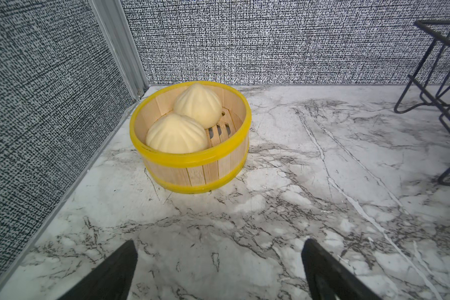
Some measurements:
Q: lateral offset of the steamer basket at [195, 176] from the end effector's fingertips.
2.3 centimetres to the left
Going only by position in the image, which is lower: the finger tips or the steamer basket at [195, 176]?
the finger tips
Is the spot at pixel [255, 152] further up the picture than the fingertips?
yes
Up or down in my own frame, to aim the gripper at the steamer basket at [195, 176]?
down
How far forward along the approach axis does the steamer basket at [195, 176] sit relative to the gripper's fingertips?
10.3 centimetres
